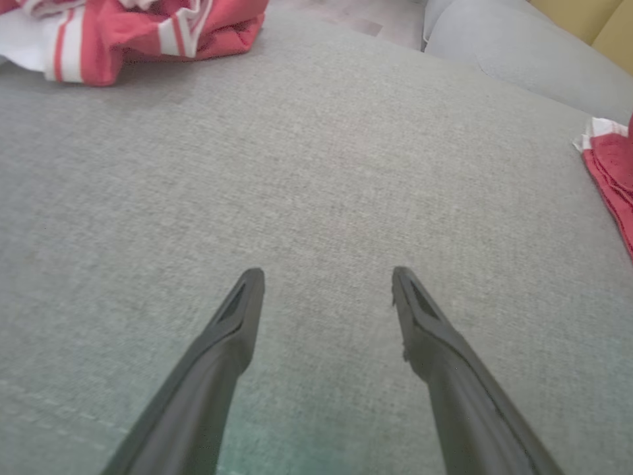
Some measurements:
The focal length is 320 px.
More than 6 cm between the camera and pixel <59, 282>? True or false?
True.
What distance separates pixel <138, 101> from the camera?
Roughly 17.9 cm from the viewpoint.
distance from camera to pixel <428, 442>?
About 10.3 cm.
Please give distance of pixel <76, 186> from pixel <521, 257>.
Close to 20.7 cm.
